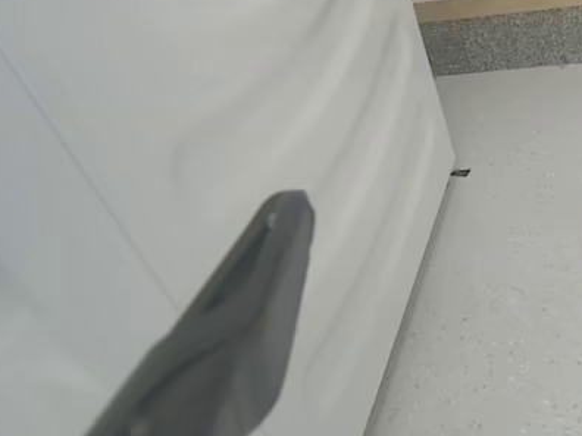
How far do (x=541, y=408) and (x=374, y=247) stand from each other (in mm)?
175

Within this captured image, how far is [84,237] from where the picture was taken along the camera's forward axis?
1.086 ft

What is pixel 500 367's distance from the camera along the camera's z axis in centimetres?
58.0

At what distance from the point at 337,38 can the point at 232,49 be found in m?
0.127

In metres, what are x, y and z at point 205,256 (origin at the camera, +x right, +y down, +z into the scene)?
(-0.041, 0.018, 0.385)

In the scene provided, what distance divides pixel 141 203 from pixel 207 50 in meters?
0.089

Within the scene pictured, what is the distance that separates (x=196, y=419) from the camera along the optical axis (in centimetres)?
8.7

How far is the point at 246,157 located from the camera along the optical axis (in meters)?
0.424

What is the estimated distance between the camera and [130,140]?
0.348 metres

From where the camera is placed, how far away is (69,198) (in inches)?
12.70

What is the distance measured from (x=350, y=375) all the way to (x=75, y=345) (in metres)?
0.257

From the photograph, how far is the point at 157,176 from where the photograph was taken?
0.365 metres

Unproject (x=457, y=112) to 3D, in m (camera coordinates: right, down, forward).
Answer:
(0.197, -0.124, 0.848)

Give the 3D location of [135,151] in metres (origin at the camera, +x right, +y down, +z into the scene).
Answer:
(-0.069, -0.031, 0.352)

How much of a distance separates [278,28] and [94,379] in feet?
0.718

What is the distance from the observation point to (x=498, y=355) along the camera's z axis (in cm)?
58.9

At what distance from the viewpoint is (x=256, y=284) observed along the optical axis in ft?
0.325

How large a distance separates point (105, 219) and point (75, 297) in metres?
0.034
